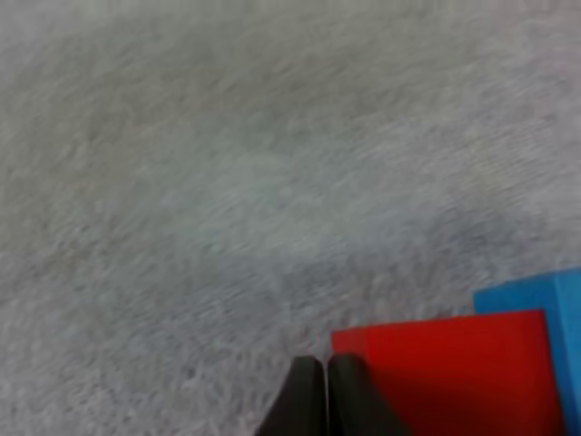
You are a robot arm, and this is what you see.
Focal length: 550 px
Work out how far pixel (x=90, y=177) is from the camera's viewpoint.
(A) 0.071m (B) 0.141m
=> (B) 0.141m
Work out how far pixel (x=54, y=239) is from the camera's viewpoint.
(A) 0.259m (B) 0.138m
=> (B) 0.138m
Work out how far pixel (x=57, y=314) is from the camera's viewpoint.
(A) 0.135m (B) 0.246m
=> (A) 0.135m
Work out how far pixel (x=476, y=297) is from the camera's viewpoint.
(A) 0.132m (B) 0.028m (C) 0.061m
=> (A) 0.132m
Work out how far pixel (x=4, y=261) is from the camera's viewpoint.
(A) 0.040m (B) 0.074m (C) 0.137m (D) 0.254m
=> (C) 0.137m
